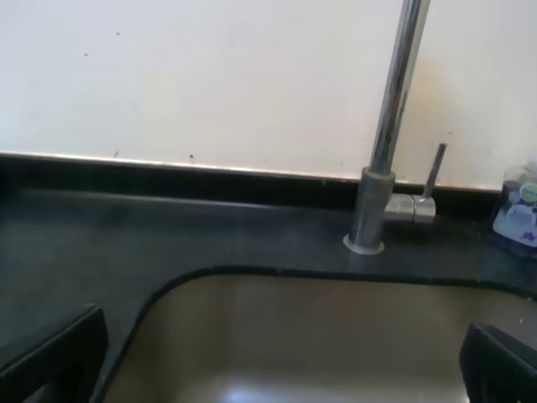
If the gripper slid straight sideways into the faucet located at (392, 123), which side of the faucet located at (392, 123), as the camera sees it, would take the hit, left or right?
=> Left
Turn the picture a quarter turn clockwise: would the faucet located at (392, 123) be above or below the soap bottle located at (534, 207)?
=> Above
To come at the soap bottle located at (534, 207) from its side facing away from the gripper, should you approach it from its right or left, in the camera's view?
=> Right
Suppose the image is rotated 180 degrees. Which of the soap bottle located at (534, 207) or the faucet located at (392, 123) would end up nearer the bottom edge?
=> The faucet
